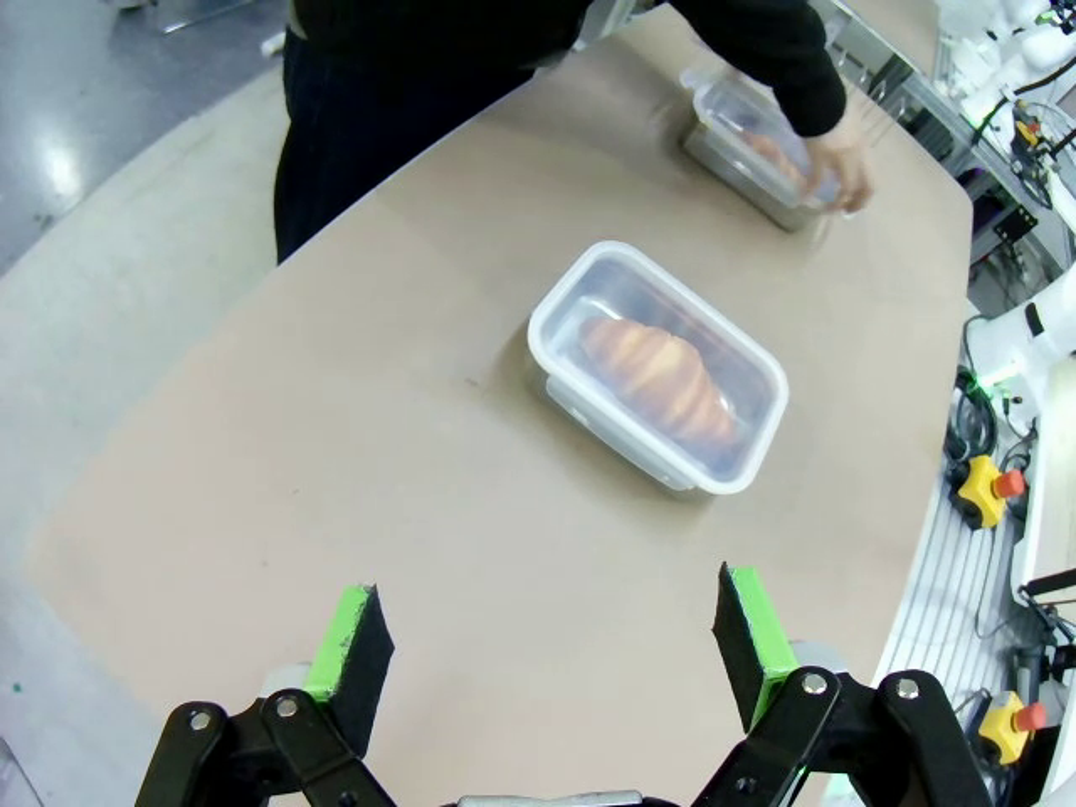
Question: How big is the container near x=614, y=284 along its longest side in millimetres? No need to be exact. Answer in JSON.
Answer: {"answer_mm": 191}

